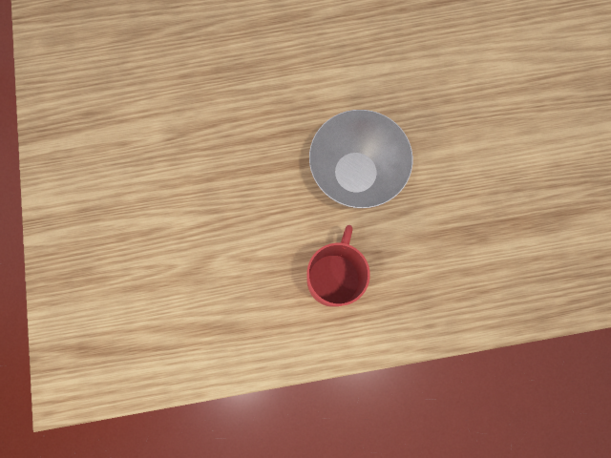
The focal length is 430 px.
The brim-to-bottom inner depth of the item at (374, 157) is 69 mm.
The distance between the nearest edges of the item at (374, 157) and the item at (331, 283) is 26 mm.
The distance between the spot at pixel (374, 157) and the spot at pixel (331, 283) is 219 mm.
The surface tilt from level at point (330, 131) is 64 degrees.
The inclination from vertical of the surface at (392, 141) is 29 degrees.
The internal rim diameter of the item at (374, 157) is 153 mm.
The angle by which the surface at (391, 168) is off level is 53 degrees.
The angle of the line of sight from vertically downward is 11 degrees.
